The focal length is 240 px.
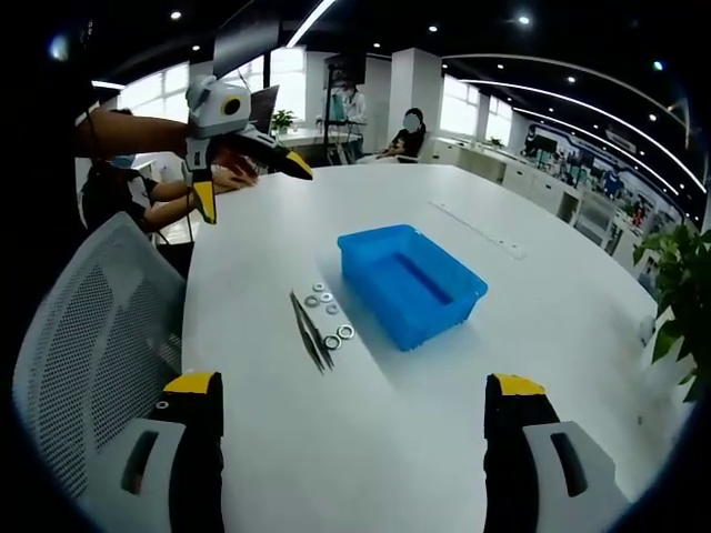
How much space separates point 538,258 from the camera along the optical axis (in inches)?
16.31

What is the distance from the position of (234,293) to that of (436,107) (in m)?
5.047

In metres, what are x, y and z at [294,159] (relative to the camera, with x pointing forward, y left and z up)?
(0.279, 0.083, 0.149)

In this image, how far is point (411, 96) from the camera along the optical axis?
3334 mm

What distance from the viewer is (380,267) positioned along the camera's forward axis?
1.139 feet

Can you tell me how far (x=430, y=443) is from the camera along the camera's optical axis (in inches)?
6.09

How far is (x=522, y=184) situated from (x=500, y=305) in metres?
2.457

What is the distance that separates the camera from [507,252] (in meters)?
0.419

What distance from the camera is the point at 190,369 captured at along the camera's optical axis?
0.189m

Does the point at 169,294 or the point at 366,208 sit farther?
the point at 366,208

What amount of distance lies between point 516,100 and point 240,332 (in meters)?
7.043

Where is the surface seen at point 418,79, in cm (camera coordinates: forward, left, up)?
(321.2, -113.5, 361.2)

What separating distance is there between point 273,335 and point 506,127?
7007 millimetres

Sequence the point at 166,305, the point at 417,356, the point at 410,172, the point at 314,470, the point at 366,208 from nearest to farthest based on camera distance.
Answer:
1. the point at 314,470
2. the point at 417,356
3. the point at 166,305
4. the point at 366,208
5. the point at 410,172

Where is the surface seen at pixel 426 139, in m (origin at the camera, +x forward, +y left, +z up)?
(2.340, -0.791, 1.536)

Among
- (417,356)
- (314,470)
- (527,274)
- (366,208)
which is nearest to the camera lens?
(314,470)

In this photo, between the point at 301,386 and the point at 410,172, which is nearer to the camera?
the point at 301,386

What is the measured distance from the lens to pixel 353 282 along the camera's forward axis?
0.995 ft

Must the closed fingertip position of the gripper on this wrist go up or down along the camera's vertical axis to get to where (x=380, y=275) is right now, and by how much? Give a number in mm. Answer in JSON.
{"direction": "up", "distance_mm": 56}

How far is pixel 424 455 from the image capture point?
14.6 cm

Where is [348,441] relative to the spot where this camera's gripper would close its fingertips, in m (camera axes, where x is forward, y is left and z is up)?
(0.032, 0.012, -0.079)

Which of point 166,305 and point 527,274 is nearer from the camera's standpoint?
point 166,305

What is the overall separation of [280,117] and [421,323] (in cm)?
355.8

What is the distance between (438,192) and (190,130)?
0.674 meters

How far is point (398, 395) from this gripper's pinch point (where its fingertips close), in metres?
0.093

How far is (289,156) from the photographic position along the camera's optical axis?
27.7 cm

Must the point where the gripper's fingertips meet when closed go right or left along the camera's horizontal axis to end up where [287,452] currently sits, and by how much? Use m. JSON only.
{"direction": "left", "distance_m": 0.061}
